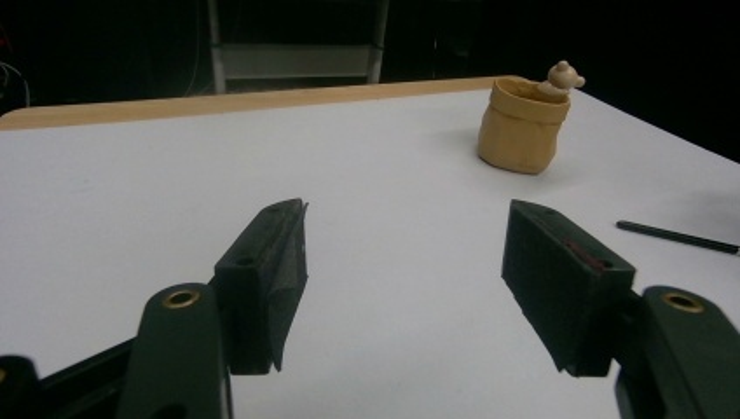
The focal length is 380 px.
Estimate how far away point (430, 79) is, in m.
2.075
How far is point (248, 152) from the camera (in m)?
0.360
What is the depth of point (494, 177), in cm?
38.6
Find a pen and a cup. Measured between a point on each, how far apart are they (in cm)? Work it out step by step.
Pen: at (678, 236), depth ≈ 33.8 cm
Cup: at (524, 126), depth ≈ 36.6 cm
Gap across the image ≈ 16.5 cm
Depth gap = 36.6 − 33.8 = 2.8 cm
Distance = √(gap across the image² + depth gap²) = √(16.5² + 2.8²) = 16.7 cm
